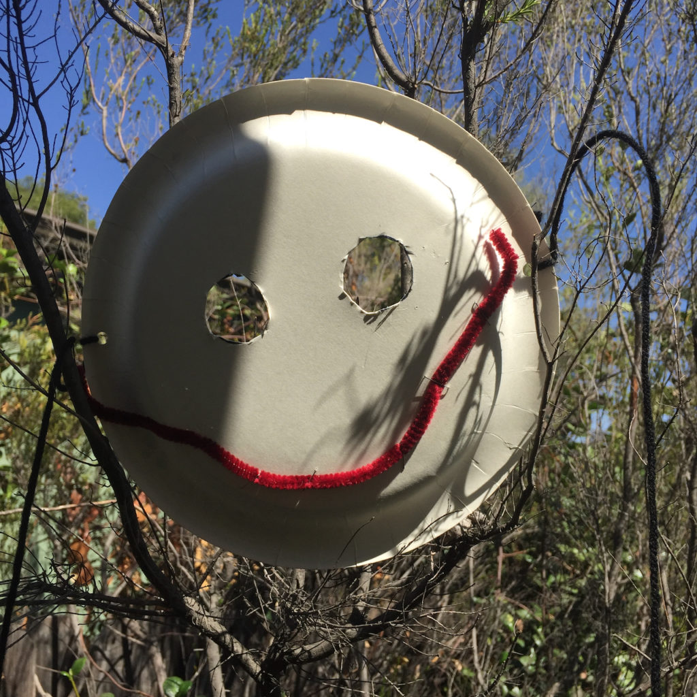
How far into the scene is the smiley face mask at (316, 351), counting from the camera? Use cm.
46.5 centimetres
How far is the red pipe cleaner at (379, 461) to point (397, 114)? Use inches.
6.7 inches
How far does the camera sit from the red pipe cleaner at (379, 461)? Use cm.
46.4 centimetres
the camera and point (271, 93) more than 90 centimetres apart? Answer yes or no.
no
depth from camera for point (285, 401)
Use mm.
465 millimetres
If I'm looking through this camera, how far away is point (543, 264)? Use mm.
476 millimetres
